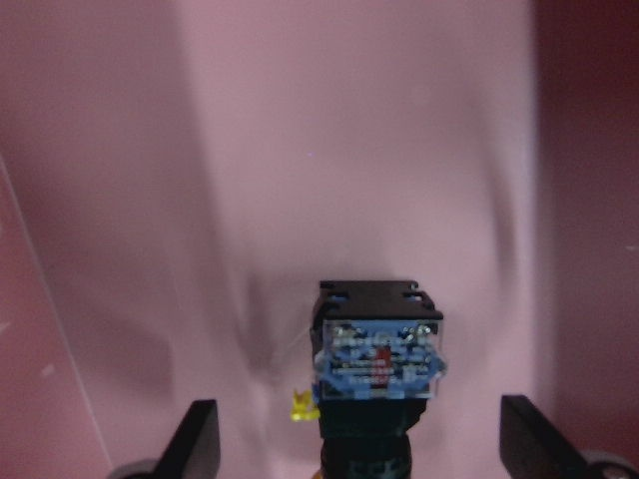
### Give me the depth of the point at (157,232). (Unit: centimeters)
14.2 cm or so.

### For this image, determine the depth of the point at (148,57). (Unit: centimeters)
The camera is 12.8 cm from the point at (148,57).

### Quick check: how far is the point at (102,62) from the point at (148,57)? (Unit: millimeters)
roughly 13 mm

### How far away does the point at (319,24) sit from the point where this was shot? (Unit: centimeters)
It's 12.8 cm away.

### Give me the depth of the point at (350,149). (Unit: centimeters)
I'd estimate 13.8 cm.

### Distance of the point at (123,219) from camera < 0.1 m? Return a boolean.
False

